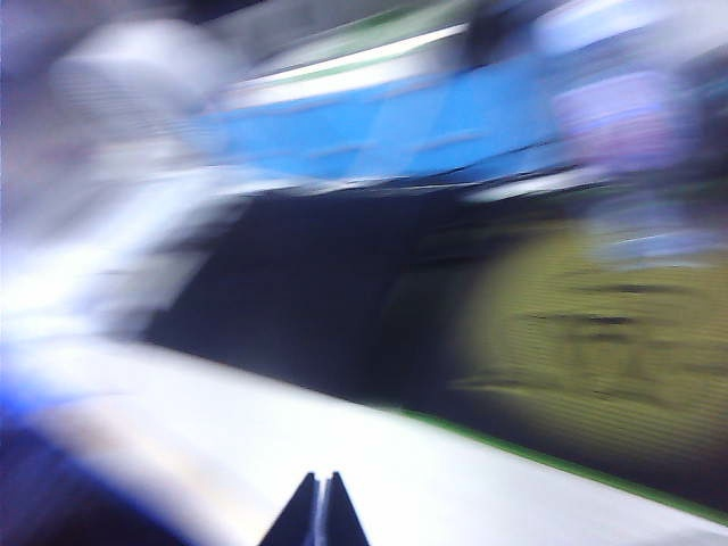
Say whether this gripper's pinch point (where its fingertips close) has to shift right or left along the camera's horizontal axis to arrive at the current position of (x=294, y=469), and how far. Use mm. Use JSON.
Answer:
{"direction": "left", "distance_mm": 47}

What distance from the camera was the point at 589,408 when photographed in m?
0.317

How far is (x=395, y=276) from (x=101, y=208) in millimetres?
724

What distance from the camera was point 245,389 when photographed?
1.619ft

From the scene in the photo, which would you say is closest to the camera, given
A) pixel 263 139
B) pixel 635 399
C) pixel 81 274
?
pixel 635 399

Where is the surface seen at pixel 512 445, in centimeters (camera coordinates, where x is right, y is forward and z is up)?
(8.8, 32.1, -10.8)

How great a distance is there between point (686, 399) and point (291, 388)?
0.898 feet

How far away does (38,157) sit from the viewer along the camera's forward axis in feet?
2.905

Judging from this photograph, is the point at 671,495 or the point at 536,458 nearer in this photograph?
the point at 671,495

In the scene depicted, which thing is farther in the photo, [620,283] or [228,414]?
[228,414]

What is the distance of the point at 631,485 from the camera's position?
0.276m

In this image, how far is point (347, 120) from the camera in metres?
0.599

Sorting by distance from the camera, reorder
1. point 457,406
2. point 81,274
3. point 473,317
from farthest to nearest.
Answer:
point 81,274 → point 473,317 → point 457,406

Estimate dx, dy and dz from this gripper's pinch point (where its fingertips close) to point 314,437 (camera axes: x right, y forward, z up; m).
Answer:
(-0.034, 0.298, -0.089)

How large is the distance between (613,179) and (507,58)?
0.138 meters

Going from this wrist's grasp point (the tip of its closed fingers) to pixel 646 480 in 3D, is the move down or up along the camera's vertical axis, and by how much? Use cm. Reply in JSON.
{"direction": "down", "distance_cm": 7.3}

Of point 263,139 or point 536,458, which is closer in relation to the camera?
point 536,458

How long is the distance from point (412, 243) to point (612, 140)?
19.3cm

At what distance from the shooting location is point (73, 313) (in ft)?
2.390

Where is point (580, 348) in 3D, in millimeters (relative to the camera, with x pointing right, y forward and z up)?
(141, 349, -52)

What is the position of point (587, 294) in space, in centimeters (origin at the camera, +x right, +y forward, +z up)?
(15.8, 37.9, -1.7)

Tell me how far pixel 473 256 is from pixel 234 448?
260 mm

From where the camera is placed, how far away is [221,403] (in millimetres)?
493

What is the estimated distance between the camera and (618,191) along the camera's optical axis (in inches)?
17.13

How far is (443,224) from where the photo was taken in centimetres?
47.0

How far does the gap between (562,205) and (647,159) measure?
0.074 m

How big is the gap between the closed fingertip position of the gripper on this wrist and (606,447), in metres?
0.254
